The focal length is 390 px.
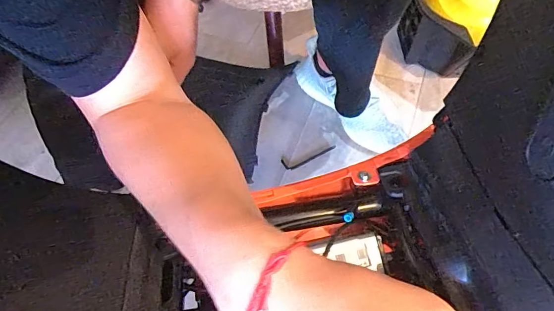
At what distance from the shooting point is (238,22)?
2.962ft

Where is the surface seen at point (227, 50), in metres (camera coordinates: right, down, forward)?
(-0.114, -0.243, 0.909)

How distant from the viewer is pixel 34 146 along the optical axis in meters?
0.787

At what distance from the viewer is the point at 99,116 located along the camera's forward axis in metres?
0.307

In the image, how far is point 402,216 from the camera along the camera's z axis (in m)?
0.398

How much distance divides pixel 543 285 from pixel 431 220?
0.108 meters

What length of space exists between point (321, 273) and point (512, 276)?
0.648 ft

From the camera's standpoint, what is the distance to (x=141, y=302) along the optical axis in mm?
334

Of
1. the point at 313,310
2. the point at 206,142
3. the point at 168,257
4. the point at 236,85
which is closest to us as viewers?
the point at 313,310

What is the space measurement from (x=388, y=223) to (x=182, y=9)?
1.022 feet

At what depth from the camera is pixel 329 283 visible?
168 mm

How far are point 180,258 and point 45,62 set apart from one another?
0.209 m

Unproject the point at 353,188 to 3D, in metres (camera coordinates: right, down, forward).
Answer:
(0.087, 0.038, 0.447)

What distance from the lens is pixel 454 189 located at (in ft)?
1.155

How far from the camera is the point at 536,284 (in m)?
0.275

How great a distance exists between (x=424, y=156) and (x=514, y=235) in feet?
0.439

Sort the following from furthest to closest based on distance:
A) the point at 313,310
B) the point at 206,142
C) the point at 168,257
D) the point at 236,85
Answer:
the point at 236,85
the point at 168,257
the point at 206,142
the point at 313,310

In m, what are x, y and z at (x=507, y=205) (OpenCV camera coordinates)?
(0.174, 0.038, 0.296)

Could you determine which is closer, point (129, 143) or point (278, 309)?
point (278, 309)

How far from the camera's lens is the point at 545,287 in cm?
27.0

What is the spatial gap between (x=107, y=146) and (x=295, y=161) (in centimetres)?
44.0

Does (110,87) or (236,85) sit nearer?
(110,87)

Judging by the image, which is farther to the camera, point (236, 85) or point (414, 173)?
point (236, 85)
